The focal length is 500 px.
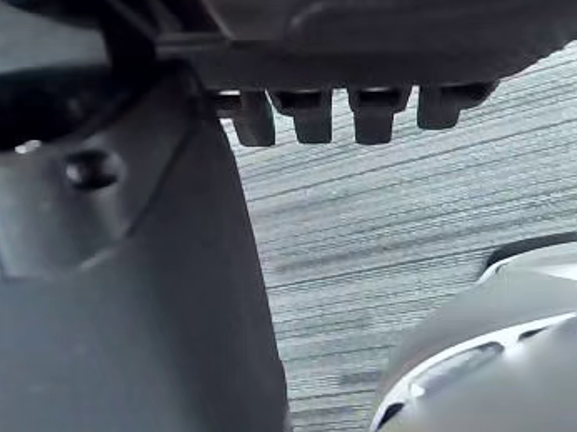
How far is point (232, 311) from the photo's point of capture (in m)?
0.073

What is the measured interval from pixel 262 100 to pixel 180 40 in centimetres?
3.9

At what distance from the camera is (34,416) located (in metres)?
0.057

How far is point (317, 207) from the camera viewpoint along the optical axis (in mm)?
623

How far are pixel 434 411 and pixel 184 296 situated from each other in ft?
0.182

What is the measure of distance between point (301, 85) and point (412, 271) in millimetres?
523

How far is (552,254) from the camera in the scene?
0.517 m

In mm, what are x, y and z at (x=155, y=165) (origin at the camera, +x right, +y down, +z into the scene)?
(-15, -6, 58)

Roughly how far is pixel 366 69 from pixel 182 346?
0.044m

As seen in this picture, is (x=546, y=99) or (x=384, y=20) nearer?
(x=384, y=20)

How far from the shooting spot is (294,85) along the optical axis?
7.6cm

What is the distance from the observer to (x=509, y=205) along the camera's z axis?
537 mm

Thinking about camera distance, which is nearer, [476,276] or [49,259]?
[49,259]

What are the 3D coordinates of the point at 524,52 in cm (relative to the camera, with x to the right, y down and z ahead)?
(3.1, -2.2, 6.5)

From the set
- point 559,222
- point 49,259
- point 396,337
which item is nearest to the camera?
point 49,259

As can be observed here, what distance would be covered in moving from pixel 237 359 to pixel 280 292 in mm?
566

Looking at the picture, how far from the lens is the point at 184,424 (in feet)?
0.206

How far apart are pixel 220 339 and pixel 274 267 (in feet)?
1.876

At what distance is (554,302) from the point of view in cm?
10.0

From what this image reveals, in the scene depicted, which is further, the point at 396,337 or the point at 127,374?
the point at 396,337

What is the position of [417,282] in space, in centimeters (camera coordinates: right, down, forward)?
(14.8, 7.6, 57.0)

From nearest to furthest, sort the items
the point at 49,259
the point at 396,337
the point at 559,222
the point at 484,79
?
the point at 49,259, the point at 484,79, the point at 559,222, the point at 396,337

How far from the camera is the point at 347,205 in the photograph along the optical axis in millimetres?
609
